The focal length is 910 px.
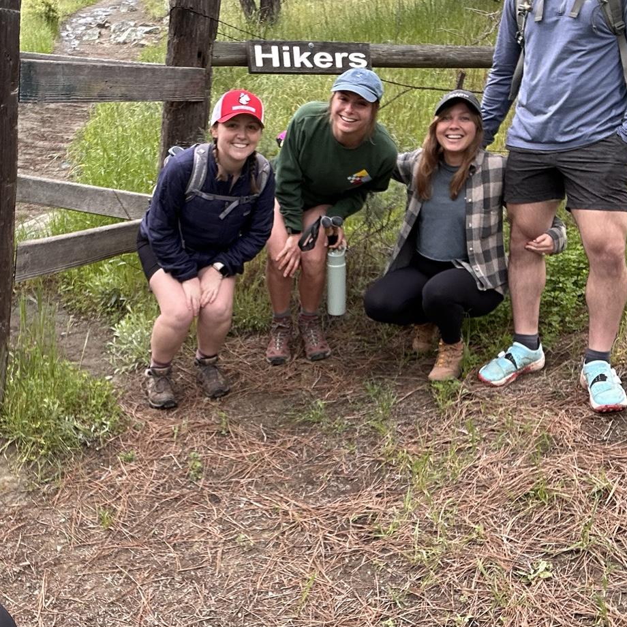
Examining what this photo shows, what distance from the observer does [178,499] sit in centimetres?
380

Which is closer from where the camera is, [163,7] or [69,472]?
[69,472]

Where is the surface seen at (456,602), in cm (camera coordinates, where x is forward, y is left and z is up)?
(321, -50, -101)

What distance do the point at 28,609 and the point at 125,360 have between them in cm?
172

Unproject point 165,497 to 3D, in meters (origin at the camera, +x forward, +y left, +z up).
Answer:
(3.80, 0.63, -0.78)

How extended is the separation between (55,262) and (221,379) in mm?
1000

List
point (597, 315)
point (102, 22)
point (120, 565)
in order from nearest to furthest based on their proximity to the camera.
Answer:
point (120, 565) < point (597, 315) < point (102, 22)

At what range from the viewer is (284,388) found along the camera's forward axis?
4586 mm

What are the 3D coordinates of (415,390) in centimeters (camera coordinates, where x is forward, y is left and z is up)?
(446, -49, -37)

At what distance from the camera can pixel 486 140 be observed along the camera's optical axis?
4520mm

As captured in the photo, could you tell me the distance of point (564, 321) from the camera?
4.73m

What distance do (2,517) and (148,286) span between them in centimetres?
188

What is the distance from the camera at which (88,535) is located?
358cm

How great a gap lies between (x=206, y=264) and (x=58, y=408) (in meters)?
1.01

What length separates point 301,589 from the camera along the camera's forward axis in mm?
3313

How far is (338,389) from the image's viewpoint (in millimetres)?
4535

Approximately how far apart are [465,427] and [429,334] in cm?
83

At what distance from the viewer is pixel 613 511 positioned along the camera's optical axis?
3.50 metres

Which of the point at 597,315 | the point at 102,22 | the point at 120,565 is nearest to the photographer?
the point at 120,565

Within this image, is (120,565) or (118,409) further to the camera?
(118,409)

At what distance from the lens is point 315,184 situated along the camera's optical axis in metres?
4.69

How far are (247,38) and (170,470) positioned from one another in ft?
25.8

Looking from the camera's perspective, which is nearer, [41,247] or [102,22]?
[41,247]
